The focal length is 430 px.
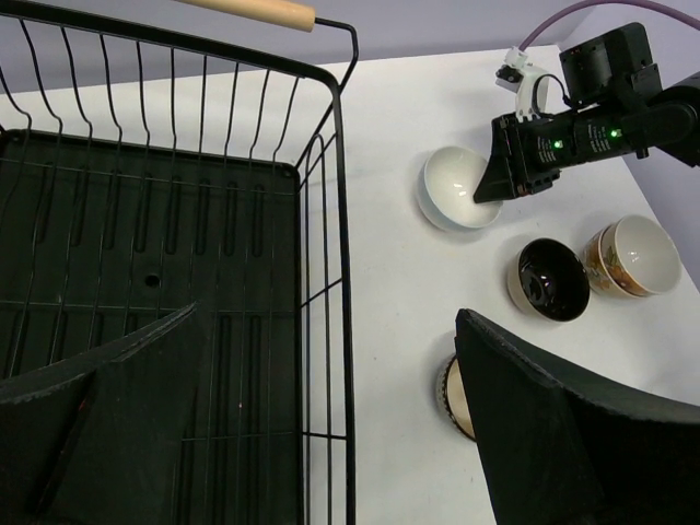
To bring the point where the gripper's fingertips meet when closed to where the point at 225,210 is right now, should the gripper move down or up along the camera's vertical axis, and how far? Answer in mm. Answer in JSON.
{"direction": "up", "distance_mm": 79}

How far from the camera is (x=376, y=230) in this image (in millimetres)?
563

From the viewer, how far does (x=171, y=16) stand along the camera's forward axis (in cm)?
48.1

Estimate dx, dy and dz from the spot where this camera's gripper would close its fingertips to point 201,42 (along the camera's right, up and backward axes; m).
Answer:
(-0.111, 0.196, -0.190)

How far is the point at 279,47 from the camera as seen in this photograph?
0.581 m

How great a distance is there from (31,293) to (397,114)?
20.03 inches

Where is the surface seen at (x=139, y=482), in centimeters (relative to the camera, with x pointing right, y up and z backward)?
(-4.9, -5.1, -10.0)

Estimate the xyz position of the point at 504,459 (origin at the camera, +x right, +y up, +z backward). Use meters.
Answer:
(0.038, -0.048, -0.104)

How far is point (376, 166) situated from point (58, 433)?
21.95 inches

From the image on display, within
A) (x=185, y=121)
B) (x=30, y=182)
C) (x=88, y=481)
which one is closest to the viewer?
(x=88, y=481)

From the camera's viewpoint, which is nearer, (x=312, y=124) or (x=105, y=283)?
(x=105, y=283)

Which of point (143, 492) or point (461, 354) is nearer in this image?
point (143, 492)

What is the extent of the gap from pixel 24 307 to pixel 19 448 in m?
0.405

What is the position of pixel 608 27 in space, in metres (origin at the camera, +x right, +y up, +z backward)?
(0.471, 0.429, -0.765)

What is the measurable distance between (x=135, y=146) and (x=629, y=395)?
0.498 meters

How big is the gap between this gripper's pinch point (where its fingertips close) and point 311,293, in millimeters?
359

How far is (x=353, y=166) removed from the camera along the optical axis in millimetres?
584

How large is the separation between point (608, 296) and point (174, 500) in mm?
638

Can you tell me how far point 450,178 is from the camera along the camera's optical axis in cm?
59.1

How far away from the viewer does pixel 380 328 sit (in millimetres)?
520

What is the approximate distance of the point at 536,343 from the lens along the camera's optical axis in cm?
58.3

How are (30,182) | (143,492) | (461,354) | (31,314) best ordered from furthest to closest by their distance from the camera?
(30,182)
(31,314)
(461,354)
(143,492)

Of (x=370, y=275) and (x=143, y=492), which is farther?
(x=370, y=275)

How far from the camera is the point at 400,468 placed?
47.4 centimetres

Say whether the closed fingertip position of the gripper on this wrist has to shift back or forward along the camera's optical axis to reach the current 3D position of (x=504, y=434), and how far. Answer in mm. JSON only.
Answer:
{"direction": "back", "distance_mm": 45}

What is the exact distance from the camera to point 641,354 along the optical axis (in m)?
0.636

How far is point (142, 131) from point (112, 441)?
0.501 meters
